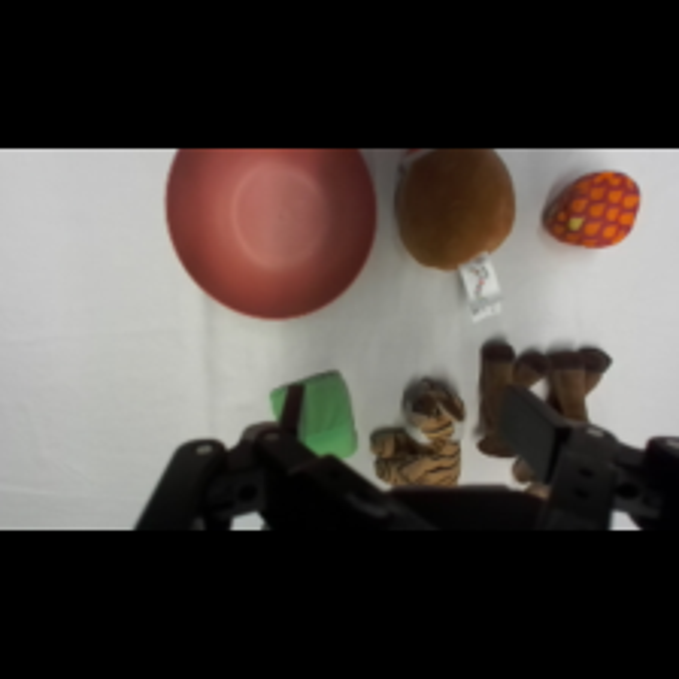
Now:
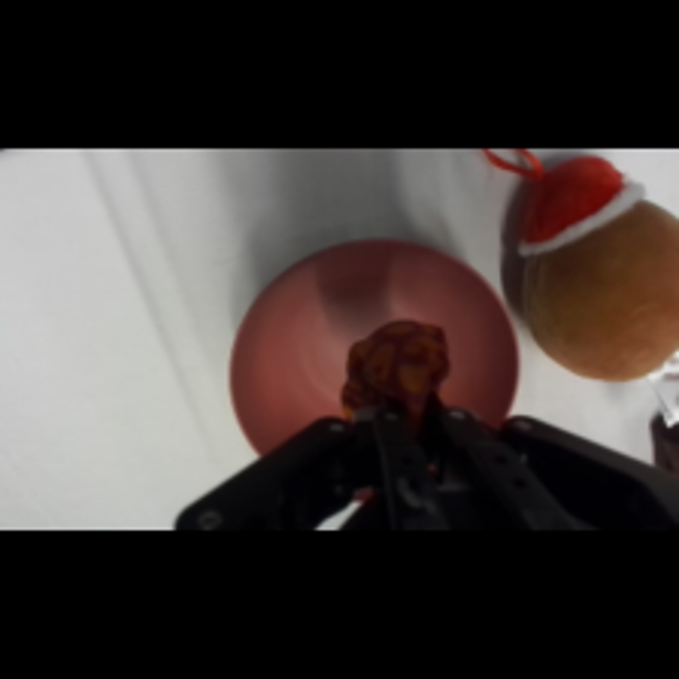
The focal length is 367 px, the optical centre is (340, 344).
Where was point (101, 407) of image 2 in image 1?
[60, 201]
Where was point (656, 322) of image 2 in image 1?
[464, 216]
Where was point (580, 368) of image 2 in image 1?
[418, 250]
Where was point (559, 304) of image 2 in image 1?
[411, 194]
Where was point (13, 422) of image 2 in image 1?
out of view
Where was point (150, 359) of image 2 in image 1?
[112, 171]
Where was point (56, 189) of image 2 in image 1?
out of view
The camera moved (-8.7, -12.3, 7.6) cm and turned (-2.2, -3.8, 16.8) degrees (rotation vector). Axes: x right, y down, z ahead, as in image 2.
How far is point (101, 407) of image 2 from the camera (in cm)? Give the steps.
In image 1: (60, 201)
Lens distortion: small
Without the rotation = (60, 201) rotated by (2.2, 3.8, -16.8) degrees = (64, 273)
Parallax in y = 273 - 407 = -134 px
Pixels from centre = 273 - 344 = -71 px
Depth = (focal length · move down - pixels from centre · move ahead) / parallax = (367 · (-12.3) - (-71) · 7.6) / (-134) = (-4514.1 - (-539.6)) / (-134) = -3974.5 / (-134) = 29.7 cm
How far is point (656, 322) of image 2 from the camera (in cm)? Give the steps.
In image 1: (464, 216)
Lens distortion: small
Without the rotation = (464, 216) rotated by (2.2, 3.8, -16.8) degrees = (447, 162)
Parallax in x = 447 - 656 = -209 px
Pixels from centre = 447 - 340 = 107 px
Depth = (focal length · move right - pixels from centre · move ahead) / parallax = (367 · (-8.7) - 107 · 7.6) / (-209) = (-3192.9 - 813.2) / (-209) = -4006.1 / (-209) = 19.2 cm
